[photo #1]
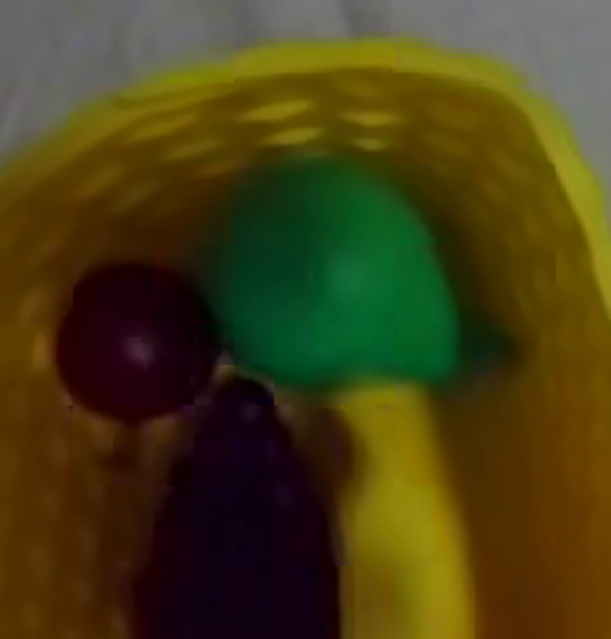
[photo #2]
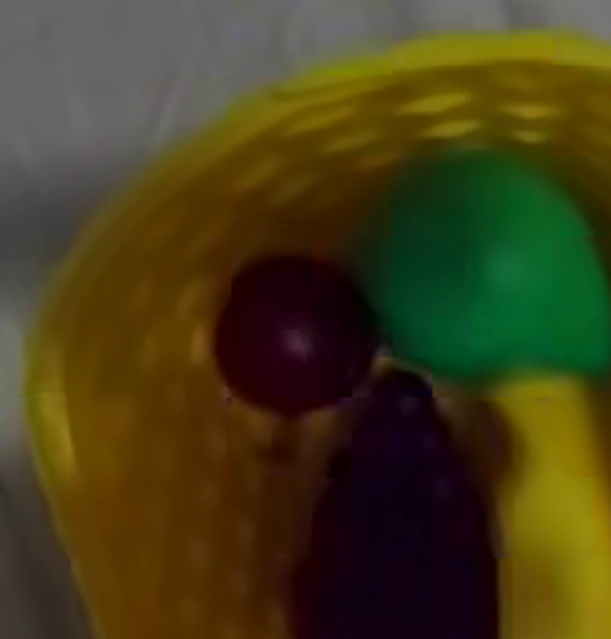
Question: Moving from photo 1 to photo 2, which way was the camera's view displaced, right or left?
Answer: Left.

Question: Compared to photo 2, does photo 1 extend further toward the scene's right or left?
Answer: Right.

